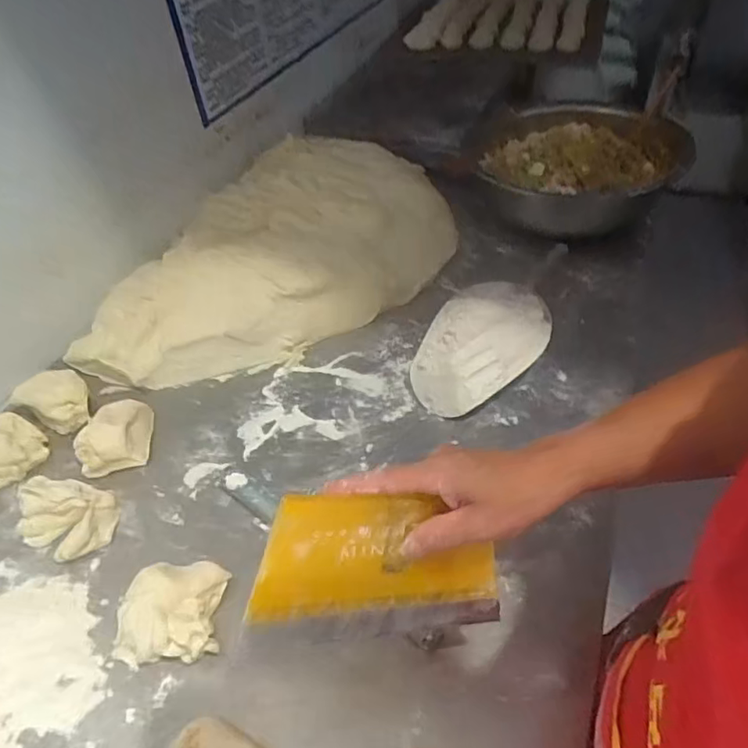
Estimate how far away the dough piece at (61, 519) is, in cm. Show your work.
Opposite edges: (18, 521), (118, 520)
True span ~ 10.8 cm
Span in the image = sqrt((118 - 18)**2 + (521 - 520)**2) = 100 px
Focal length ~ 560 px
Depth = focal length * true span / span in the image = 560 * 10.8 / 100 = 60.5 cm
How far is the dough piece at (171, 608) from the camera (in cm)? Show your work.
Opposite edges: (114, 657), (231, 574)
True span ~ 13.5 cm
Span in the image = sqrt((231 - 114)**2 + (657 - 574)**2) = 143 px
Depth = focal length * true span / span in the image = 560 * 13.5 / 143 = 52.9 cm
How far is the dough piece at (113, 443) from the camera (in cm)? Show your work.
Opposite edges: (74, 439), (152, 438)
True span ~ 9.6 cm
Span in the image = sqrt((152 - 74)**2 + (439 - 438)**2) = 78 px
Depth = focal length * true span / span in the image = 560 * 9.6 / 78 = 68.9 cm
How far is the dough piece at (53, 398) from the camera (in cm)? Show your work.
Opposite edges: (7, 402), (88, 402)
True span ~ 10.5 cm
Span in the image = 88 - 7 = 81 px
Depth = focal length * true span / span in the image = 560 * 10.5 / 81 = 72.6 cm
